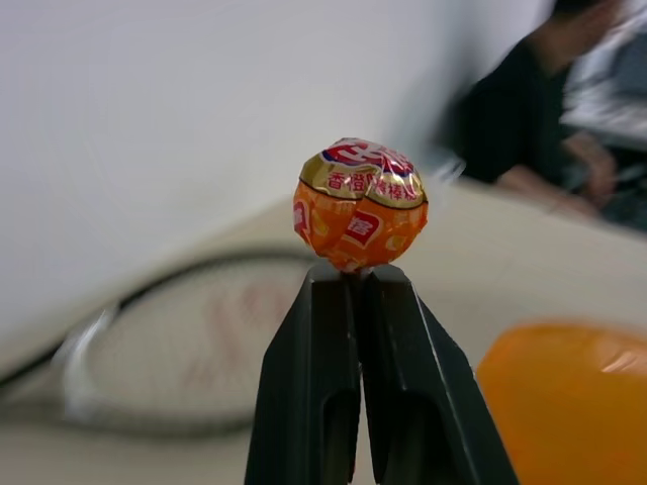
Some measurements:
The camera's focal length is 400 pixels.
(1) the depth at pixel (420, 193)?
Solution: 3.3 in.
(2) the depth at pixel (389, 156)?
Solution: 3.3 in.
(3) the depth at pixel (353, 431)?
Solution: 2.4 in.
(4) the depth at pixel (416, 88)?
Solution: 33.4 in.
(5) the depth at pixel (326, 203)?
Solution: 3.1 in.
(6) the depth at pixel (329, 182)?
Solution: 3.1 in.
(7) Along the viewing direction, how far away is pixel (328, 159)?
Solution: 3.3 in.
